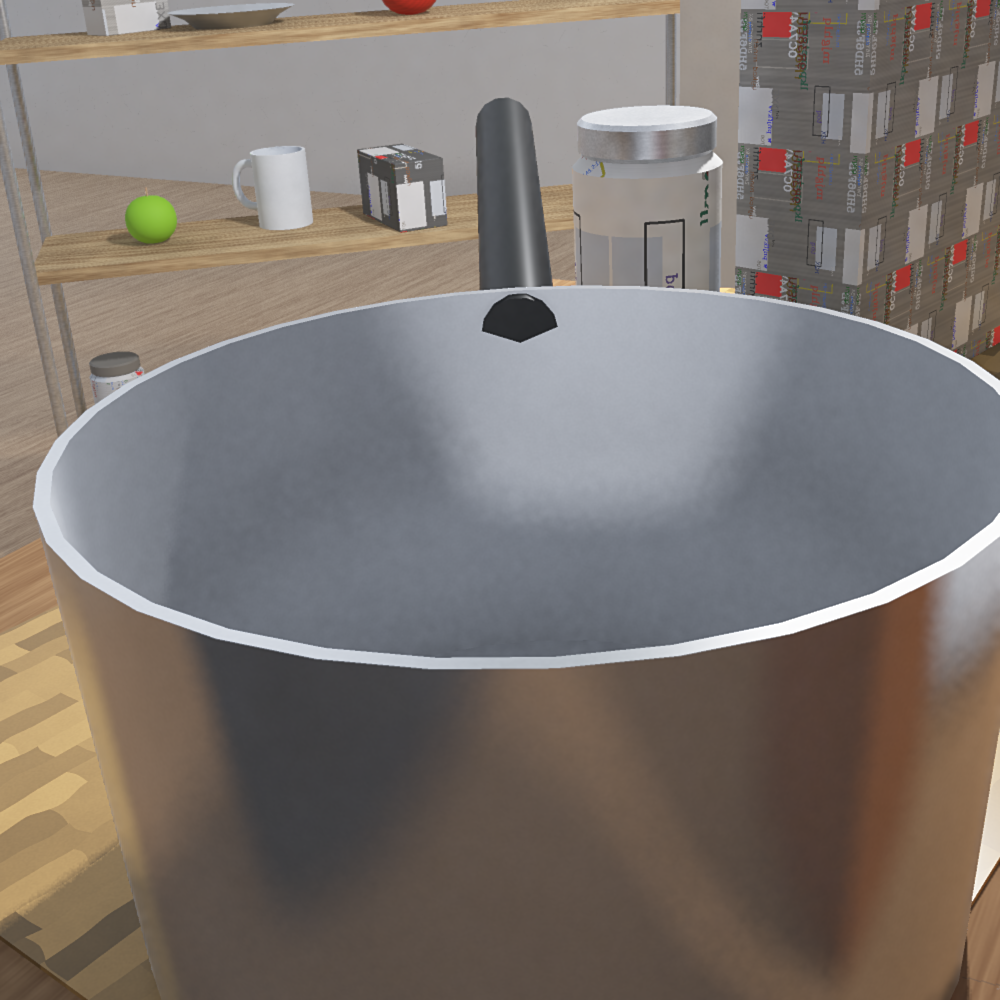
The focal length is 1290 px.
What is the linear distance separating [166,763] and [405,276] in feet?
10.309

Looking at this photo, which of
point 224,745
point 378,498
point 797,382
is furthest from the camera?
point 378,498

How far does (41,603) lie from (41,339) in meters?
1.114

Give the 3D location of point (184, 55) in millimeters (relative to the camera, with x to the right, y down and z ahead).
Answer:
(-1094, -1541, 4480)

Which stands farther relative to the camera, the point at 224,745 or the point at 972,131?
the point at 972,131

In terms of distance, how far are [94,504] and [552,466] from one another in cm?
14.2

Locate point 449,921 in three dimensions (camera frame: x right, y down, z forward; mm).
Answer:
(-8, 66, 202)

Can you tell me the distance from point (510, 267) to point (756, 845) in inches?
8.43

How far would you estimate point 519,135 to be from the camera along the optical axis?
1.530ft

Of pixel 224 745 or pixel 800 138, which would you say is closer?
pixel 224 745

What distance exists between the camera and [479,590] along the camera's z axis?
39.4 centimetres

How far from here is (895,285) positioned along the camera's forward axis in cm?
55.2

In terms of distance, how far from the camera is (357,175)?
4.274 m

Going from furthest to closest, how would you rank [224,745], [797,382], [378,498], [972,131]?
[972,131]
[378,498]
[797,382]
[224,745]

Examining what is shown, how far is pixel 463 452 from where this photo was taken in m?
0.376

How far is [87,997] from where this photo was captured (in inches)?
11.14

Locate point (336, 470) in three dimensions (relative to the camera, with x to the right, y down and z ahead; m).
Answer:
(-0.046, -0.008, 0.362)

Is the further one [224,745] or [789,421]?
[789,421]

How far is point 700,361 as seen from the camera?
35.4 centimetres

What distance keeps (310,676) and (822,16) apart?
0.407 m

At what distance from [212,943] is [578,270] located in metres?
0.382

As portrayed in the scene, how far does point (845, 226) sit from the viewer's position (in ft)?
1.715

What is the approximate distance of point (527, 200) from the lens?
417 millimetres
